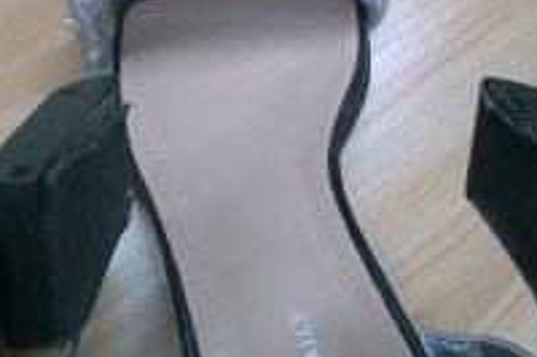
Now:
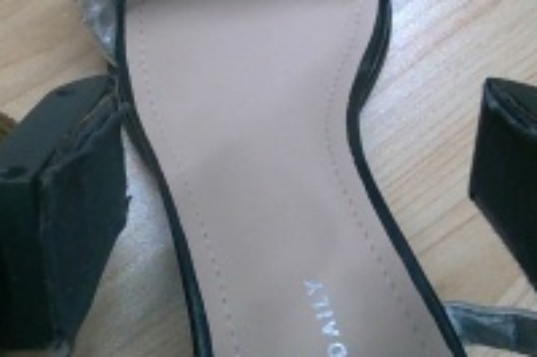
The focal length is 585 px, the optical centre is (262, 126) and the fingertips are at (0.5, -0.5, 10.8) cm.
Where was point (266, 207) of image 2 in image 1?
[253, 242]
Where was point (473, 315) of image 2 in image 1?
[445, 342]
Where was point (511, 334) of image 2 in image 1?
out of view
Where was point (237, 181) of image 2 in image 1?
[226, 217]
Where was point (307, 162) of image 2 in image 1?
[291, 199]
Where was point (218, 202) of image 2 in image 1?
[209, 238]
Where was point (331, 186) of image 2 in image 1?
[313, 222]
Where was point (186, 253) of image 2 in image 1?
[179, 285]
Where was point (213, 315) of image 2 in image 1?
[204, 345]
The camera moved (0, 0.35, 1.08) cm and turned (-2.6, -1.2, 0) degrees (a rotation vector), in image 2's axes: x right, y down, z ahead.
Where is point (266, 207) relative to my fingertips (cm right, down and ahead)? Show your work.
Match in image 1: (253, 242)
Lens distortion: small
With the camera's turn undone = (253, 242) rotated by (2.6, 1.2, 0) degrees = (265, 215)
Shift in y = 215 - 207 = 8 px, too small to triangulate
Estimated depth ≈ 13.0 cm
Right of the camera = (x - centre x) · depth / focal length = (266 - 262) · 13.0 / 585 = 0.1 cm
Down from the camera = (y - centre y) · depth / focal length = (207 - 126) · 13.0 / 585 = 1.8 cm
Offset = (right, down, depth) - fingertips = (0.1, 1.8, 13.0) - (0.5, -0.5, 10.8) = (-0.4, 2.3, 2.2) cm
Would the fingertips close on that exact spot? no
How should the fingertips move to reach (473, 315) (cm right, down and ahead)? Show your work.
Match in image 1: (445, 342)
Lens distortion: small
With the camera's turn undone = (445, 342) rotated by (2.6, 1.2, 0) degrees = (456, 314)
Shift in x = 456 - 473 = -17 px
Pixels from centre = 456 - 262 = 194 px
Depth = (focal length · move right - pixels from centre · move ahead) / shift = (585 · 0 - 194 · 1.08) / (-17) = (0 - 209.52) / (-17) = -209.52 / (-17) = 12.3 cm
Right of the camera = (x - centre x) · depth / focal length = (473 - 262) · 12.3 / 585 = 4.4 cm
Down from the camera = (y - centre y) · depth / focal length = (315 - 126) · 12.3 / 585 = 4.0 cm
Offset = (right, down, depth) - fingertips = (4.4, 4.0, 12.3) - (0.5, -0.5, 10.8) = (3.9, 4.5, 1.5) cm
Would the fingertips close on that exact spot? no
